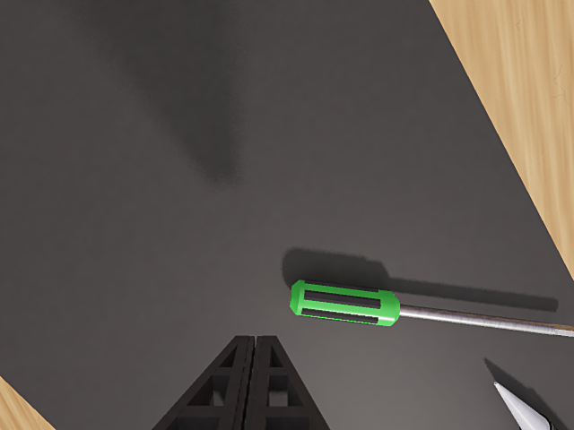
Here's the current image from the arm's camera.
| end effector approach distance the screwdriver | 3.6 cm |
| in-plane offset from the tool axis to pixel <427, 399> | right: 8.3 cm, down: 6.7 cm |
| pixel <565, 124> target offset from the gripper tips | right: 12.8 cm, up: 7.2 cm, forward: 5.4 cm |
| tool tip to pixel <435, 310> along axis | 4.2 cm |
